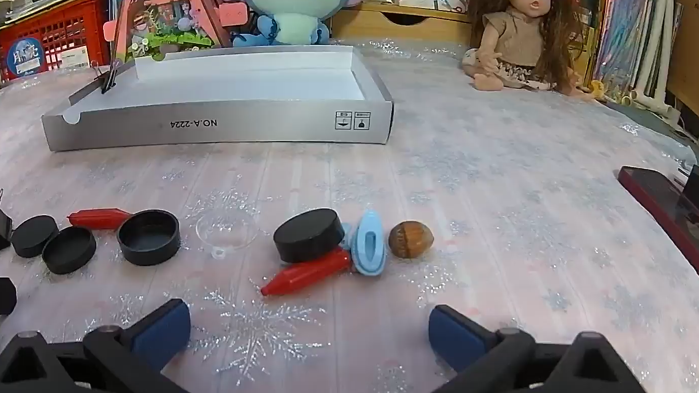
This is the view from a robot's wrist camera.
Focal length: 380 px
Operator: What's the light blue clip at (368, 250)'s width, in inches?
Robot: 0.7 in
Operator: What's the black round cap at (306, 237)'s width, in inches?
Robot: 1.3 in
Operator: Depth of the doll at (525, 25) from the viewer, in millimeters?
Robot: 437 mm
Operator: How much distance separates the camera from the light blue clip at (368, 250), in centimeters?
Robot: 18.1 cm
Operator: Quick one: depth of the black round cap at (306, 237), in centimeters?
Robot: 17.1 cm
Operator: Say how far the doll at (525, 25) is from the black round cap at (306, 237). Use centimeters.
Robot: 50.7 cm
